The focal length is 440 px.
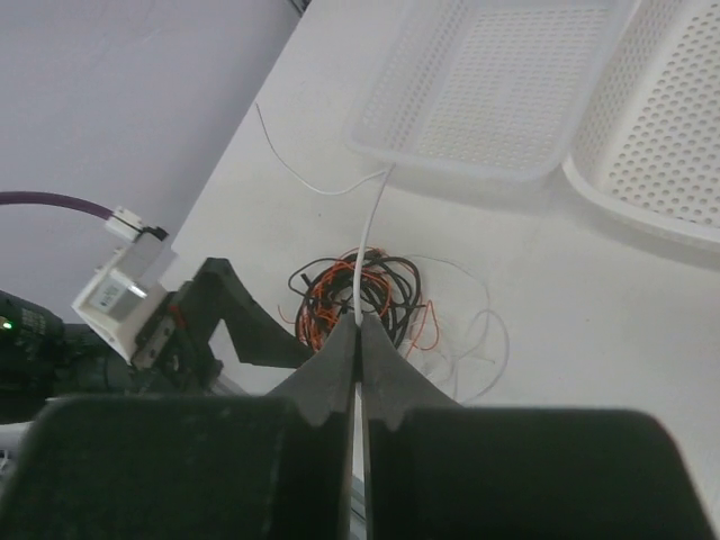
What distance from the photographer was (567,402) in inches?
16.51

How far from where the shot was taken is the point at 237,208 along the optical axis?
2.455ft

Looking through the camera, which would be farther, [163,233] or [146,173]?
[146,173]

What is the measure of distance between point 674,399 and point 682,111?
29.9 centimetres

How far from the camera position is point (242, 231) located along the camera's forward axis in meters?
0.724

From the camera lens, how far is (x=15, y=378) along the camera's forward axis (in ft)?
0.890

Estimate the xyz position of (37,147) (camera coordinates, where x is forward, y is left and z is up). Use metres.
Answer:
(0.655, 0.488, 0.192)

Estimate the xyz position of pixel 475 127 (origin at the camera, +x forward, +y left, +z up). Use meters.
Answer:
(0.567, -0.148, 0.192)

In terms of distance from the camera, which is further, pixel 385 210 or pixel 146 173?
pixel 146 173

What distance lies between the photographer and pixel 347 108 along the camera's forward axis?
27.78 inches

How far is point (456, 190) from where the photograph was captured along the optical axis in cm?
55.7

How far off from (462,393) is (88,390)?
344 mm

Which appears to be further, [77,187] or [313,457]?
[77,187]

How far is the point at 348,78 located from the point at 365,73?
0.107 feet

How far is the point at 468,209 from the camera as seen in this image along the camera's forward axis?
540 millimetres

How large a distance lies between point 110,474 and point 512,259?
50.0cm

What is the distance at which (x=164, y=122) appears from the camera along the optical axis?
0.786 meters
